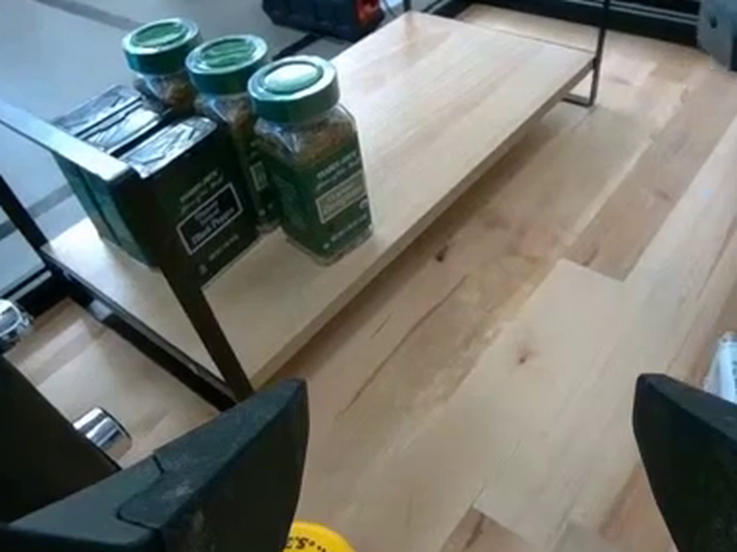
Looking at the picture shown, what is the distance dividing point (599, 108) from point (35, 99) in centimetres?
257.3

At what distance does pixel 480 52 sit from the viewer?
0.540 m

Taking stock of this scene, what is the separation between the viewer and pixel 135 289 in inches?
15.10

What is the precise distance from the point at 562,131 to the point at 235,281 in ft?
1.017

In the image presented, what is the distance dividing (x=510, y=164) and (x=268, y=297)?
240mm

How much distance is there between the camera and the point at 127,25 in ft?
9.714

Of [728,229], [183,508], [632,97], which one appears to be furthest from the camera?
[632,97]

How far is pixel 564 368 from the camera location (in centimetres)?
35.7

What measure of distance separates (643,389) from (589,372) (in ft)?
0.882

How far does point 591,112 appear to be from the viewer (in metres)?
0.535

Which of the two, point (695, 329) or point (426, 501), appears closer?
point (426, 501)

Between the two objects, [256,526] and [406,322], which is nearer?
[256,526]

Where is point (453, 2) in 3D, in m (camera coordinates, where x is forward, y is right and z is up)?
(0.690, 0.094, 0.301)

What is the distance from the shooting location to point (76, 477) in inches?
9.08

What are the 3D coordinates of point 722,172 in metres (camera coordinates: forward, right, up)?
(0.458, 0.269, 0.079)

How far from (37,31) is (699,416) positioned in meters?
3.545

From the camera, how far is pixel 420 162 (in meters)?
0.439

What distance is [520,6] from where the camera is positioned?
687 millimetres

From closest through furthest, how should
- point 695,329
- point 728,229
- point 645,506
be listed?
point 645,506 → point 695,329 → point 728,229

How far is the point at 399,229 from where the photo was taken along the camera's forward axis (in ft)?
1.290

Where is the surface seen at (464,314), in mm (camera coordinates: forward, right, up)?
(396, 62, -25)

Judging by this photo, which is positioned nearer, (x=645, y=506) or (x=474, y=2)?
(x=645, y=506)

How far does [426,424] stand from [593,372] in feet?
0.334
